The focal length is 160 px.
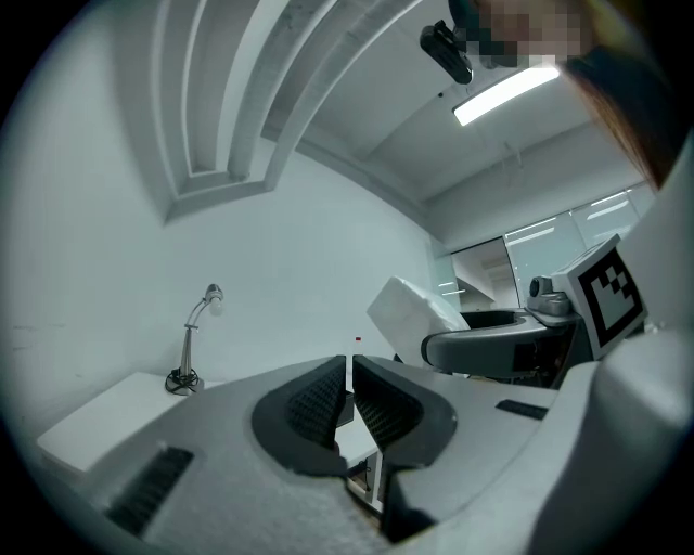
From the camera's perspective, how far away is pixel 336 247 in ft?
3.770

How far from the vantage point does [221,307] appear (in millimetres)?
435

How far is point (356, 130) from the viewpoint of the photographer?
1.671 meters

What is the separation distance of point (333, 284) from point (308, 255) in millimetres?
247

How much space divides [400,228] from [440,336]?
72.85 inches

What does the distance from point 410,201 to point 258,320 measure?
277.2 cm

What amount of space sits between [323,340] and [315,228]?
735 millimetres

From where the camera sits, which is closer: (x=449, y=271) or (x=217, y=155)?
(x=217, y=155)

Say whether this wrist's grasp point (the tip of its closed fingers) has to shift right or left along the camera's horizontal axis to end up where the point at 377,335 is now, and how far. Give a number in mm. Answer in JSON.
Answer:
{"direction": "right", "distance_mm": 218}

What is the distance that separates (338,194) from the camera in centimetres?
131.5

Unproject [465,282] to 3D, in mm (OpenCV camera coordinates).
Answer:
(2910, 146, 3528)

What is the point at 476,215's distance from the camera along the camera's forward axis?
7.291 feet

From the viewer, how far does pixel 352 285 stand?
1.151 meters

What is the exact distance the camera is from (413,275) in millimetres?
1679

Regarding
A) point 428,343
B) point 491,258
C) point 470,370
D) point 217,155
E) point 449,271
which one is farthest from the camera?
point 491,258

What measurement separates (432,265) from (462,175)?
1.881 m

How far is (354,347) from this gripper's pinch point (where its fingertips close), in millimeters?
1007

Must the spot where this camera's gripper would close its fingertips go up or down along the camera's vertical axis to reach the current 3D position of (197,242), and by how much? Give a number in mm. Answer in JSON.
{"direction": "up", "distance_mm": 226}

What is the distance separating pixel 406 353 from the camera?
15.1 cm

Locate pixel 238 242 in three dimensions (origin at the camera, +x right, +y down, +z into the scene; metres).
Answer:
(-0.585, -0.183, 0.769)

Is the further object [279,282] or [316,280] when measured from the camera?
[316,280]

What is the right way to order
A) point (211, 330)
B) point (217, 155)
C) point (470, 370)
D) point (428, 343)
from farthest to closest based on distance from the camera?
1. point (217, 155)
2. point (211, 330)
3. point (428, 343)
4. point (470, 370)

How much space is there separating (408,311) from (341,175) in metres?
1.615

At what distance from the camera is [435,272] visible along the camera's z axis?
205.0 cm

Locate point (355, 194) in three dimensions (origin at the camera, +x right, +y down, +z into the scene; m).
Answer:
(0.070, -0.775, 1.448)

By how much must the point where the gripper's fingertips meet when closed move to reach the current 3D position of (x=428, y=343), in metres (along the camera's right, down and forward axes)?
(0.055, -0.001, 0.005)
